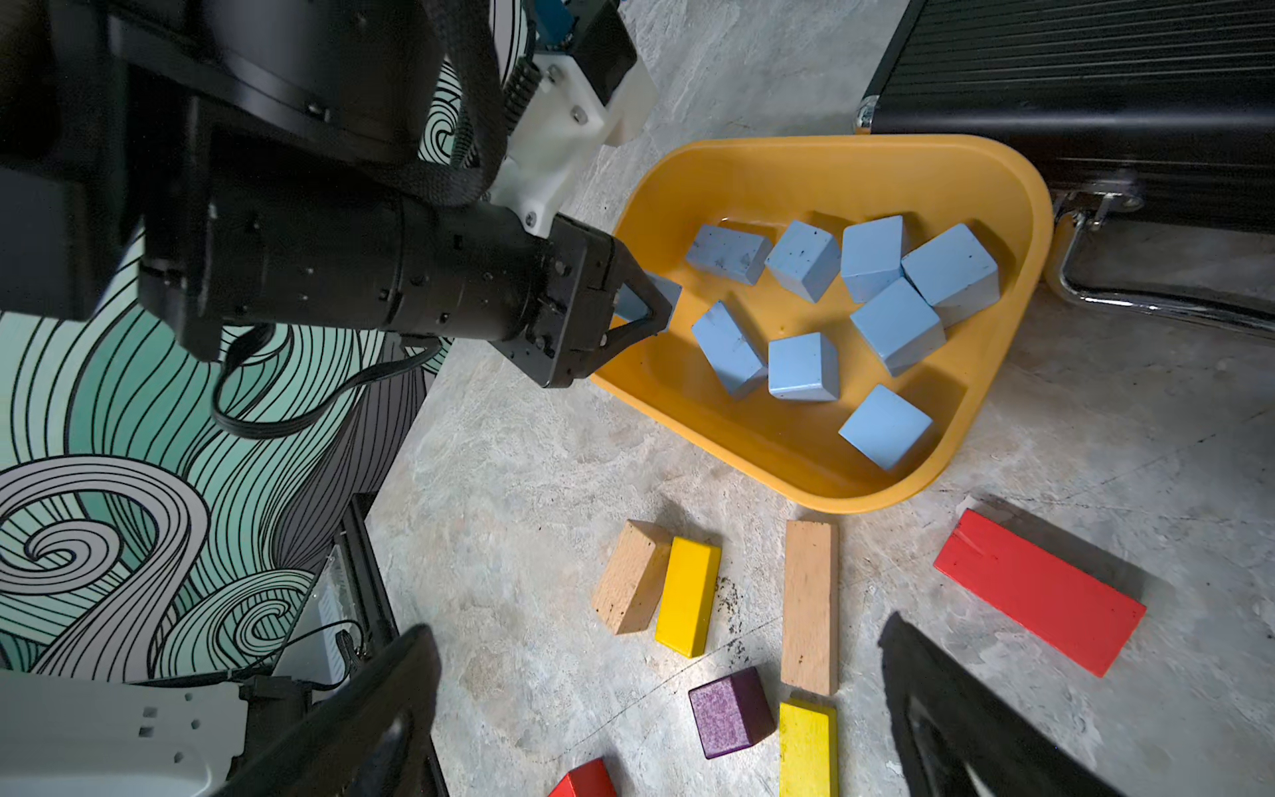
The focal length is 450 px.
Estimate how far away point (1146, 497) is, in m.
0.177
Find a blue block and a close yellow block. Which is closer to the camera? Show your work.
Blue block: pixel (887, 424), depth ≈ 21.0 cm
Close yellow block: pixel (692, 560), depth ≈ 27.0 cm
Comparison: 21.0 < 27.0
Closer: blue block
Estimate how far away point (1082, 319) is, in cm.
20.3
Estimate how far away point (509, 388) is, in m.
0.452
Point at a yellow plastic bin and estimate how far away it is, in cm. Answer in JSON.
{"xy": [750, 184], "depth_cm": 29.8}
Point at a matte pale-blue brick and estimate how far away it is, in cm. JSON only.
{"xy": [803, 372], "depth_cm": 24.1}
